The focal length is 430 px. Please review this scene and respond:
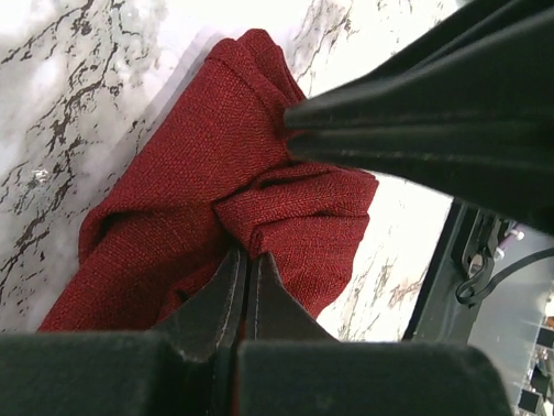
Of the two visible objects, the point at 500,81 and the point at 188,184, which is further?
the point at 188,184

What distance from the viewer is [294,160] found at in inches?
5.87

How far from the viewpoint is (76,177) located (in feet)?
0.369

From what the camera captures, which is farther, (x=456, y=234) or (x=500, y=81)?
(x=456, y=234)

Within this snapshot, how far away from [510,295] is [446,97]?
518mm

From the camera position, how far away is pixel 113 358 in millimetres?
33

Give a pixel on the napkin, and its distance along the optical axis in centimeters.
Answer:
[247, 157], 13.4 centimeters

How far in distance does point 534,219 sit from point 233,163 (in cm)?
8.0

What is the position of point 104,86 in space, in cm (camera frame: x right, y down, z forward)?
(-4.6, -3.3, 11.4)

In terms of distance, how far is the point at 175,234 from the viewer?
0.408 feet

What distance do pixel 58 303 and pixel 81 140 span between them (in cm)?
4.3

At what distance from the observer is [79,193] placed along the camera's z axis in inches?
4.48

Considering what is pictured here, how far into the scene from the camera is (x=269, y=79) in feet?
0.461

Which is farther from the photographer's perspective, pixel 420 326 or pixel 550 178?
pixel 420 326

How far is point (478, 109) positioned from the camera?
86mm

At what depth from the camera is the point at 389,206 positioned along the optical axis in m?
0.252

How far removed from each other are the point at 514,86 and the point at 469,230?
11.68 inches

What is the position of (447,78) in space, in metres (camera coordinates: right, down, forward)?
(0.036, -0.027, 0.090)
